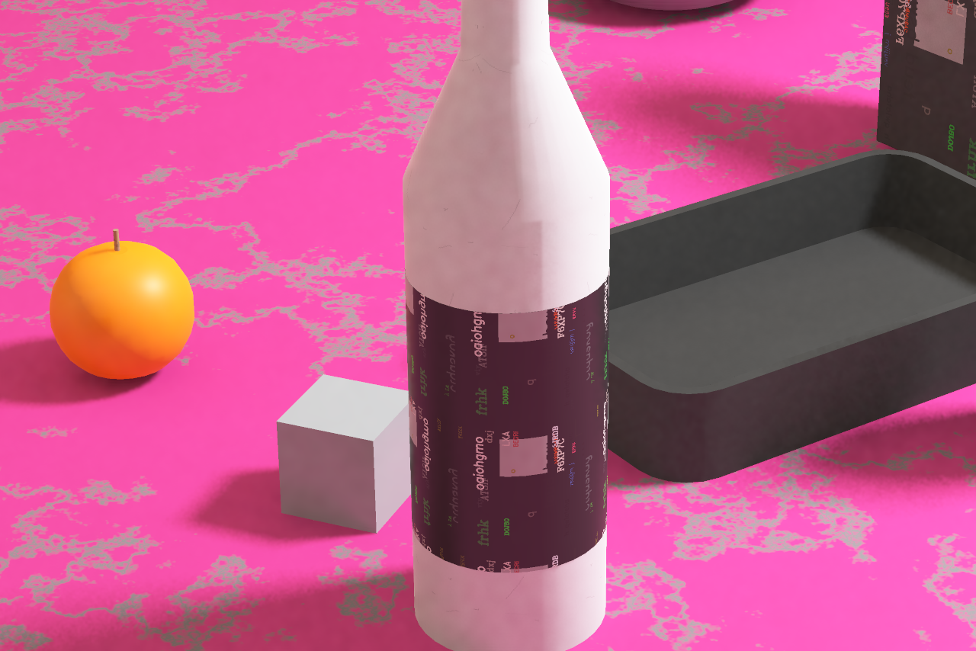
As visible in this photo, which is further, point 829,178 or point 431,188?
point 829,178

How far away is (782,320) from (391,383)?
0.631 ft

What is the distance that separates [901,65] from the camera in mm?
1447

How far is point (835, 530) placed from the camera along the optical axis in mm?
1121

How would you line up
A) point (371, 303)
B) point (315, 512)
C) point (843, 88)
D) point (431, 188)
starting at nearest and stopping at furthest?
point (431, 188), point (315, 512), point (371, 303), point (843, 88)

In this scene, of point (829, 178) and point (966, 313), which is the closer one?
point (966, 313)

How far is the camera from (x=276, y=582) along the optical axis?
1.091 metres

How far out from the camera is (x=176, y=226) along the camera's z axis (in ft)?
4.570

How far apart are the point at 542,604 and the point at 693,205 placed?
1.085 feet

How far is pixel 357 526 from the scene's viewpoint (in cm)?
112.5

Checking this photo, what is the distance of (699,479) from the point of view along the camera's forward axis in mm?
1157

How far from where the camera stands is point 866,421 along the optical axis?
120.0 cm

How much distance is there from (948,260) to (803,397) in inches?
8.00

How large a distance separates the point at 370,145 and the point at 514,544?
0.508 m

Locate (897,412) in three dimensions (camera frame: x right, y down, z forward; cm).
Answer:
(18.4, 3.9, 120.9)

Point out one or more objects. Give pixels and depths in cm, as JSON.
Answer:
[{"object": "tray", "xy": [784, 303], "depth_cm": 130.1}]

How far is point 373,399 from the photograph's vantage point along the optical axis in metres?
1.134

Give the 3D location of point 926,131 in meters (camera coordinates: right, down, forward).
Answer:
(0.235, -0.104, 1.447)
